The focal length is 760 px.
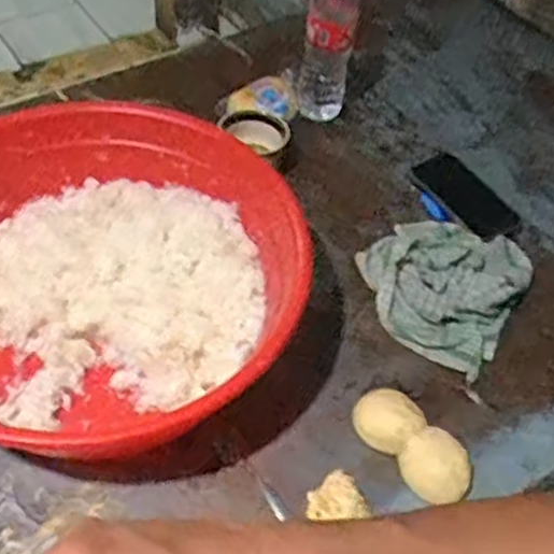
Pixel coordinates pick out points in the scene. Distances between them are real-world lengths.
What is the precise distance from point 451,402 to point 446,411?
12 mm

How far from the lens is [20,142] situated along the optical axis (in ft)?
2.827

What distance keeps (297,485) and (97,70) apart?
1.929 meters

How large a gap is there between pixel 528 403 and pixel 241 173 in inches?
15.83

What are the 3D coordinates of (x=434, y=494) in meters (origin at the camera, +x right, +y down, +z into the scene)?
(0.154, 0.214, 0.749)

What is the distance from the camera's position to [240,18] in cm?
263.6

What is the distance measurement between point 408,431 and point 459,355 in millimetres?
133

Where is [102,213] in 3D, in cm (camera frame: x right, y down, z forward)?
(-20.2, -7.3, 87.4)

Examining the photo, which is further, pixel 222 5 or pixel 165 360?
pixel 222 5

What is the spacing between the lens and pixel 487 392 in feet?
2.763

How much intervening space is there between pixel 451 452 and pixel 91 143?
52.7 centimetres

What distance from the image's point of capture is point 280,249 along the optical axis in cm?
79.8

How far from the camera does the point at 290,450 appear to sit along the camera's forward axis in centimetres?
74.8

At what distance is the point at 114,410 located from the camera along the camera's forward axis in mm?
782

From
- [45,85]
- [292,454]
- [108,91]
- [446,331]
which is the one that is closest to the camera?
[292,454]

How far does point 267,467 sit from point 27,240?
36.6 cm

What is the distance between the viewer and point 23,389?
77.6 centimetres

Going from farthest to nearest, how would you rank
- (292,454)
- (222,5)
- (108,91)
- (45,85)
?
(222,5) → (45,85) → (108,91) → (292,454)

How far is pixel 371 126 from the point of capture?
1176mm

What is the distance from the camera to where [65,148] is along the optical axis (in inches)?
34.65

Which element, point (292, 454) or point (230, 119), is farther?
point (230, 119)

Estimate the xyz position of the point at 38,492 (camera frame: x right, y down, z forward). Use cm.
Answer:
(-22.7, 20.4, 71.4)

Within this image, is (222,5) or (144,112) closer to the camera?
(144,112)
